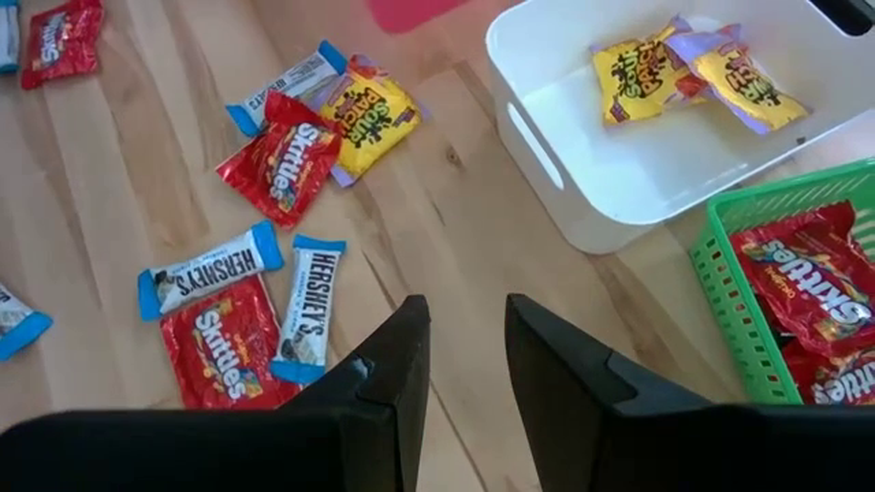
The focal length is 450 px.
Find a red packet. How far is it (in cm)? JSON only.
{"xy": [278, 170], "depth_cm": 29.9}
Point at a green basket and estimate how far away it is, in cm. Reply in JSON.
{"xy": [748, 207], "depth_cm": 22.8}
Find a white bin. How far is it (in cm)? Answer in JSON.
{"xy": [621, 176], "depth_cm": 28.4}
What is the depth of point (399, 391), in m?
0.06
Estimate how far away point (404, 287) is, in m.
0.28
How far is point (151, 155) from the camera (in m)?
0.33
